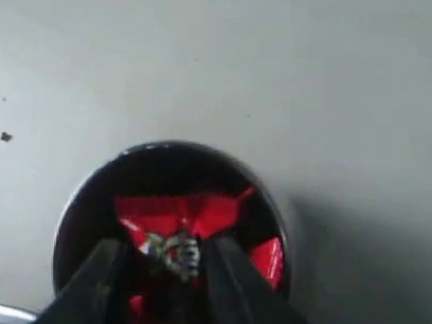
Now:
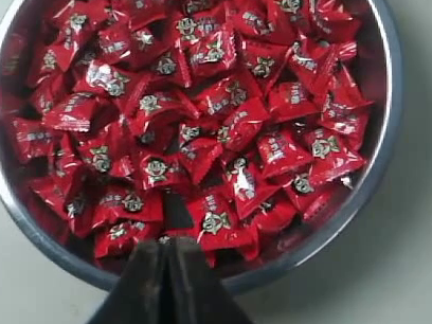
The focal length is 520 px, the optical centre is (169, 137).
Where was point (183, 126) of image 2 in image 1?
out of view
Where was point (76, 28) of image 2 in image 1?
out of view
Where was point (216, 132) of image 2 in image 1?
out of view
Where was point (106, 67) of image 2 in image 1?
out of view
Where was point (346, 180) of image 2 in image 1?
out of view
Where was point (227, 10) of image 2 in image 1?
out of view
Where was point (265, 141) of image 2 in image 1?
out of view
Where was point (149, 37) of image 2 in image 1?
out of view
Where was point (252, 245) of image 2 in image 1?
out of view
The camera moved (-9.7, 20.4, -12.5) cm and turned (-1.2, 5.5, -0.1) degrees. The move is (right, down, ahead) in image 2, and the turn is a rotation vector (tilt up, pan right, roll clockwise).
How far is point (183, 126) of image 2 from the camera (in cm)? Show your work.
Same point in image 1: out of view, so can't triangulate
Depth ≈ 30.1 cm
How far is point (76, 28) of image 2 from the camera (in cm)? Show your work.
Same point in image 1: out of view, so can't triangulate
Depth ≈ 31.0 cm
